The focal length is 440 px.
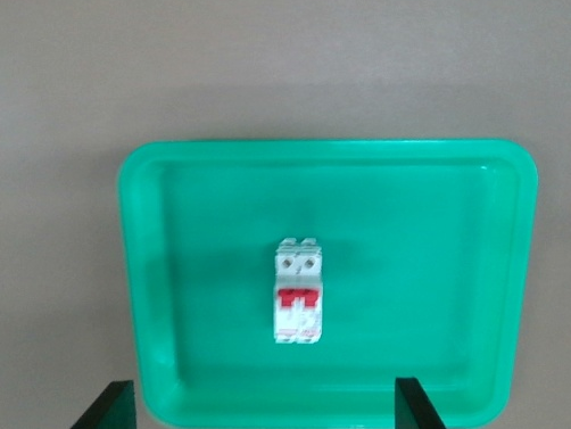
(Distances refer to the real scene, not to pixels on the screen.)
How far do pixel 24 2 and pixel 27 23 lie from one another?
0.048 feet

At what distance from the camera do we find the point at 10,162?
37.9 centimetres

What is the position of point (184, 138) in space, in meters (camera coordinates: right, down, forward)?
(-0.084, -0.063, 0.369)

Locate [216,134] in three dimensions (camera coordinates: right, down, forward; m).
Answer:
(-0.057, -0.066, 0.368)

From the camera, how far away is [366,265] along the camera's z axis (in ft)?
1.282

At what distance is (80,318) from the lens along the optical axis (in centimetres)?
41.3

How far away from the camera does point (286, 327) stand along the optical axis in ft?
1.114

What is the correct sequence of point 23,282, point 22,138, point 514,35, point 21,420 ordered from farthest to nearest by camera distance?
point 21,420 → point 23,282 → point 22,138 → point 514,35

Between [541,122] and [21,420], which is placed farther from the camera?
[21,420]

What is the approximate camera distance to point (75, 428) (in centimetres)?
11.8

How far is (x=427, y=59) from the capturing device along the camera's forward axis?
1.138 feet

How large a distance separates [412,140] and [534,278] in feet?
0.572

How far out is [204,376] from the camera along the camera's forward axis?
424mm

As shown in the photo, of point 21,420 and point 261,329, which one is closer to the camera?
point 261,329

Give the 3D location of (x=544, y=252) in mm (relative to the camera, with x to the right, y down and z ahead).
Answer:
(228, 33, 380)

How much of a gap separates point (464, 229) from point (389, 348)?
0.430 ft

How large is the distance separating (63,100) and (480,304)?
39.9 cm

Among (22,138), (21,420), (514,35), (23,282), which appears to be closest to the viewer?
(514,35)

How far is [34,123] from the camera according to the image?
0.371 metres

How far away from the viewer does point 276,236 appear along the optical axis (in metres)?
0.388

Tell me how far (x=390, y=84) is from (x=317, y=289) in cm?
17.2

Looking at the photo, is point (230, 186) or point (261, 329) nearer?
point (230, 186)

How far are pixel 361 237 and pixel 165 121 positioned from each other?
19.2cm
